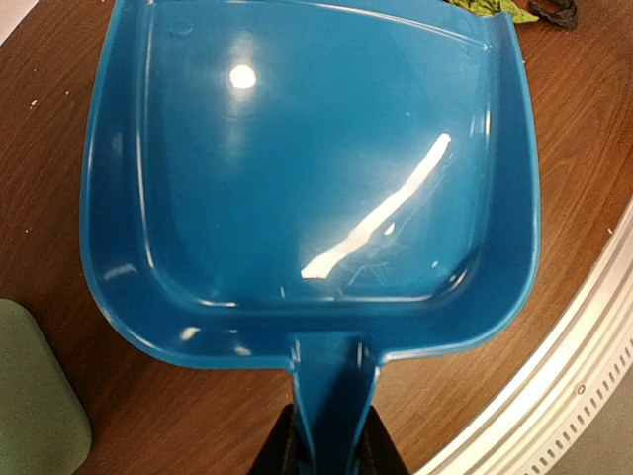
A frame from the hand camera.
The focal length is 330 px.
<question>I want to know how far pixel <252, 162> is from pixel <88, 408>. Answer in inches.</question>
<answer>12.1</answer>
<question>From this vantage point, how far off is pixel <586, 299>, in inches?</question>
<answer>9.5</answer>
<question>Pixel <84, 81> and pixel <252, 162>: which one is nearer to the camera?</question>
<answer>pixel <252, 162></answer>
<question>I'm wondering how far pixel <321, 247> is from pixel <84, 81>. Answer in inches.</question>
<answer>13.0</answer>
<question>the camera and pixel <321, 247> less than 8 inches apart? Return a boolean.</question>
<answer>true</answer>
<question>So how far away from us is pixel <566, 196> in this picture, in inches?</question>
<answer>9.6</answer>
